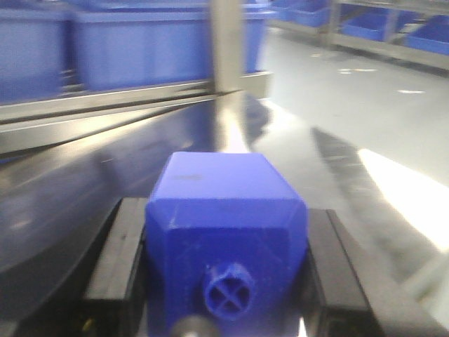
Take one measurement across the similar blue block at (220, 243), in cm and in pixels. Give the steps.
Physical span ~ 4.1 cm
Edge pixels: (146, 243), (306, 245)
Span in pixels = sqrt((306 - 146)**2 + (245 - 243)**2) = 160 px
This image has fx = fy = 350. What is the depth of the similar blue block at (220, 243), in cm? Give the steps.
Depth = focal length * physical span / span in pixels = 350 * 4.1 / 160 = 9.0 cm
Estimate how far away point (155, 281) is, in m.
0.09
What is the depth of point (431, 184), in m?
0.48
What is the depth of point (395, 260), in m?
0.37
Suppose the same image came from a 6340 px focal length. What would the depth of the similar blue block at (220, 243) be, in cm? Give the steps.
Depth = focal length * physical span / span in pixels = 6340 * 4.1 / 160 = 162.5 cm
